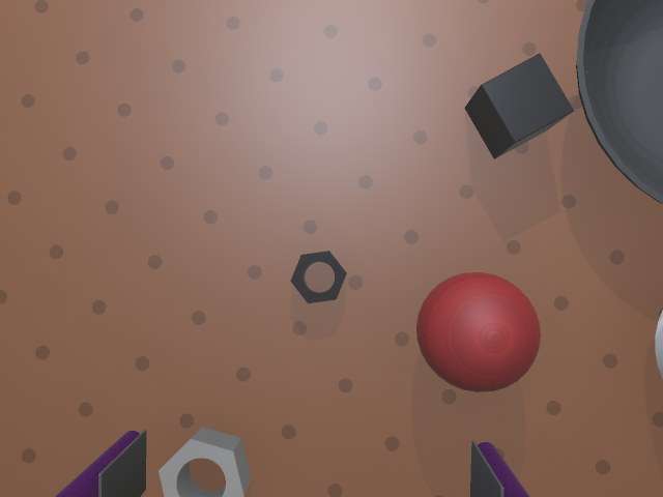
* **point (521, 178) range from camera (cm):** 27
* **distance from camera to the ball @ (478, 331) (cm):** 21
* **the cube @ (517, 106) camera depth (cm):** 24
* **real distance the ball @ (478, 331) to the nut @ (300, 276) (cm):** 9
* **the nut @ (300, 276) depth (cm):** 25
